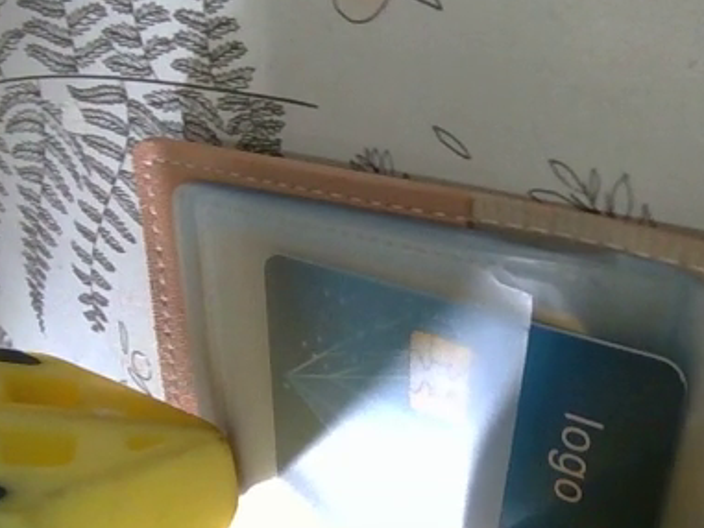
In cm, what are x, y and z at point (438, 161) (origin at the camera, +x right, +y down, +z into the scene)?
(1.1, -1.2, 8.8)

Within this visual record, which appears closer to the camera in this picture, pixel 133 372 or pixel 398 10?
pixel 398 10

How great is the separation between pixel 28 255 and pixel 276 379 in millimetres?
81

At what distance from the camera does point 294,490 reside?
4.33 inches

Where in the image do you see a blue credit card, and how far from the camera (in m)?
(594, 451), 0.076 m

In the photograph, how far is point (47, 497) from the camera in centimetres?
8.4

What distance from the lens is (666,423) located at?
0.071 m

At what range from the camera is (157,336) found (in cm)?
13.5

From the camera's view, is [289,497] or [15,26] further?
[15,26]

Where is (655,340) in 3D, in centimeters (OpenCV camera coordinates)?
(3.1, 0.8, 7.0)

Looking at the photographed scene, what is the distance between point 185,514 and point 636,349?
6.8 centimetres

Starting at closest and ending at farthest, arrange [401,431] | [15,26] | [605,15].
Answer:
1. [605,15]
2. [401,431]
3. [15,26]

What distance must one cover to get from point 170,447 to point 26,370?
0.097 feet

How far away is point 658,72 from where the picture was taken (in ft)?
0.227

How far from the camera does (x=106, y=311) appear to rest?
14.7 centimetres

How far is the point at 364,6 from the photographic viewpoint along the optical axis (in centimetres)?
8.9

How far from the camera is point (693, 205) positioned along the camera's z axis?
70mm

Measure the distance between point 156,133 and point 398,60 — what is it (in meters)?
0.049
